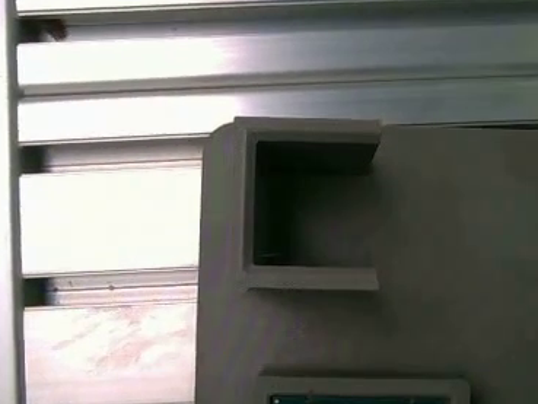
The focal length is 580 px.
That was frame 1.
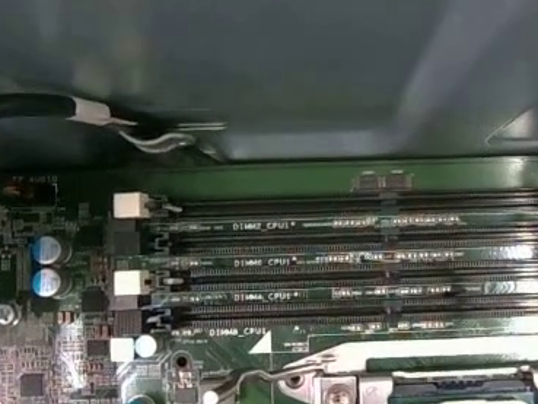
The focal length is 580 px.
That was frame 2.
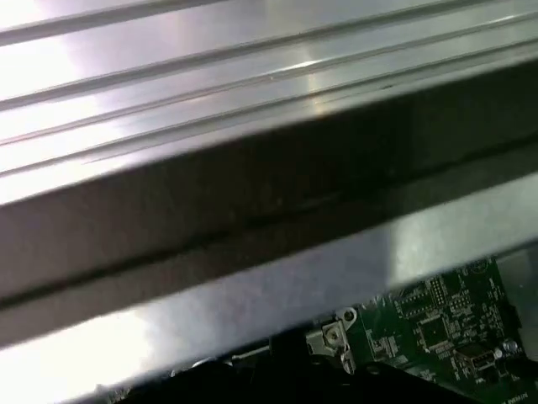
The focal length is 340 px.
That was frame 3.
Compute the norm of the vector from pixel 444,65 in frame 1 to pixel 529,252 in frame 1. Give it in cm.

6.3 centimetres

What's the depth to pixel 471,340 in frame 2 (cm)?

15.9 centimetres

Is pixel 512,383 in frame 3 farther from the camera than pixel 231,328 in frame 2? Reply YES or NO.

YES

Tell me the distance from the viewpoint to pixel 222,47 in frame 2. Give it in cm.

10.2 centimetres

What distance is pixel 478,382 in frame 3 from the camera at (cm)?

18.9 centimetres

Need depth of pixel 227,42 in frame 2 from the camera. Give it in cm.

10.0 centimetres

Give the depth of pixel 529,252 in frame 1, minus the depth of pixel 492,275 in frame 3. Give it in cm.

-3.5 centimetres

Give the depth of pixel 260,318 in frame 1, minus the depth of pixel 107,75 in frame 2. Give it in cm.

5.0 centimetres

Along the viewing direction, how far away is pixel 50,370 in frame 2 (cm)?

16.8 centimetres

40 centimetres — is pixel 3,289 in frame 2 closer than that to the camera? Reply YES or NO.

YES

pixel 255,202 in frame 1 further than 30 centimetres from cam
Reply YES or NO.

NO

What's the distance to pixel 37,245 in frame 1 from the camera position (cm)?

17.9 centimetres

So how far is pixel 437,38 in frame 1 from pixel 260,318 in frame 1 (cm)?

10.1 centimetres

